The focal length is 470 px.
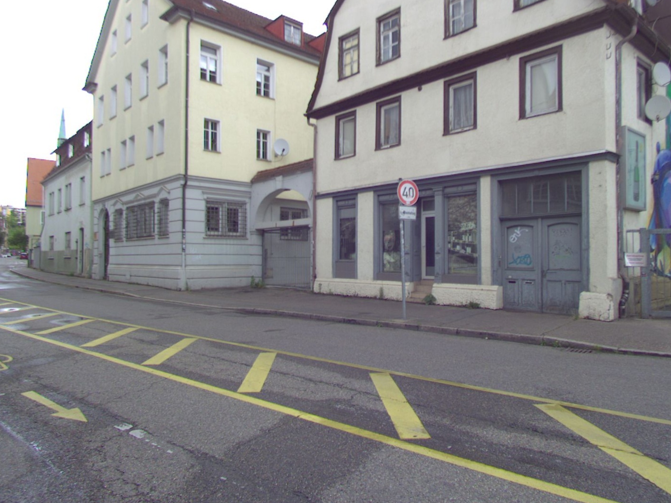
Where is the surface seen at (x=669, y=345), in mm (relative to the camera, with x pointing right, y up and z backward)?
(5626, -1542, -7953)

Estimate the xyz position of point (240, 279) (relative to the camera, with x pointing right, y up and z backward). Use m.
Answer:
(-4.15, -1.16, -20.69)

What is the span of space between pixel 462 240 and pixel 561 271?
2840 millimetres

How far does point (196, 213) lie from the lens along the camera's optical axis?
19520mm

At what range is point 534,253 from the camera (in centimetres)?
1186

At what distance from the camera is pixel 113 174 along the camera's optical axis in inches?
969

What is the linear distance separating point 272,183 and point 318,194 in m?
3.23

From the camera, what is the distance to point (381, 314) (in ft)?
39.6

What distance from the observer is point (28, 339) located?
831 centimetres

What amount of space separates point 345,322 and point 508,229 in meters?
4.95

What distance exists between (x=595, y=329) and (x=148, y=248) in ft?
59.8

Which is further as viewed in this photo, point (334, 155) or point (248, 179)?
point (248, 179)

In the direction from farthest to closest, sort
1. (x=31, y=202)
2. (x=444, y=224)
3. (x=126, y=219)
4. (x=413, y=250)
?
1. (x=31, y=202)
2. (x=126, y=219)
3. (x=413, y=250)
4. (x=444, y=224)

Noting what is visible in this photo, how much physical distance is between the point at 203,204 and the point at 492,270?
12235 mm

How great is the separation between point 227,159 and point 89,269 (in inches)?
534

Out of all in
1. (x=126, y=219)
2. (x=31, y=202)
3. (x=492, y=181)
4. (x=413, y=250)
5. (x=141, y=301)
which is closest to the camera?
(x=492, y=181)

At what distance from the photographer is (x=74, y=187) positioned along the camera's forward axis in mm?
30945

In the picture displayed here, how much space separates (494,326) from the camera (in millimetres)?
9755

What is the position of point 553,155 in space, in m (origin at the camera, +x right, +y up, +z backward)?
(5.22, 2.23, -11.28)

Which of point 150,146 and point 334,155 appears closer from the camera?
point 334,155

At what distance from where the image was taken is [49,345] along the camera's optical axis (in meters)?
7.86

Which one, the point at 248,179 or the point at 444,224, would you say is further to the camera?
the point at 248,179

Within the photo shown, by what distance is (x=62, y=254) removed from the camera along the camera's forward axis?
33291mm
